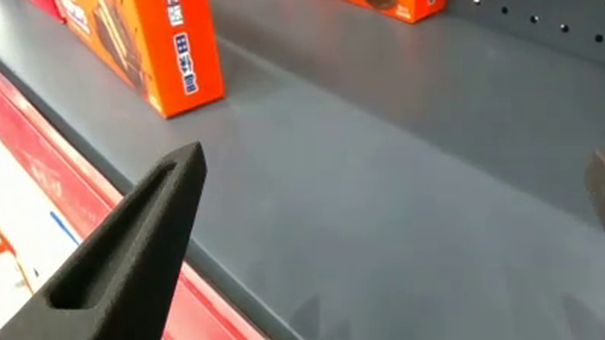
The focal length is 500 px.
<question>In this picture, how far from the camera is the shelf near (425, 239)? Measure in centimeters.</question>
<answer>Around 22 cm</answer>
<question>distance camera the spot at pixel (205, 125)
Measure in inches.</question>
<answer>Around 12 in</answer>
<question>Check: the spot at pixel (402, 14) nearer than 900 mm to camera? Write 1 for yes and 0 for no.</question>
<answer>1</answer>
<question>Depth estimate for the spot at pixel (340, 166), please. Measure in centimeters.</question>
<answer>Around 27 cm</answer>
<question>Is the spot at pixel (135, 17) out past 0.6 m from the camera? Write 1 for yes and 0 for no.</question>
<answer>0</answer>
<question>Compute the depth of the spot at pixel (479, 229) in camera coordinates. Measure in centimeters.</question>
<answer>Around 22 cm</answer>
